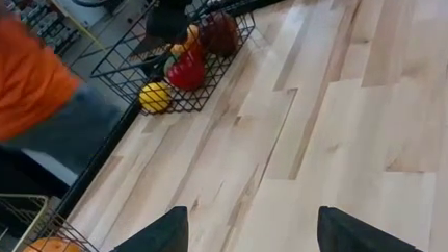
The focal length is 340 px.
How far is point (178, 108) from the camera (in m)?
0.62
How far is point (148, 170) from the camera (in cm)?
54.0
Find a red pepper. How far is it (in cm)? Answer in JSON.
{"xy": [186, 70], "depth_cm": 59.3}
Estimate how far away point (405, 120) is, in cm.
34.1
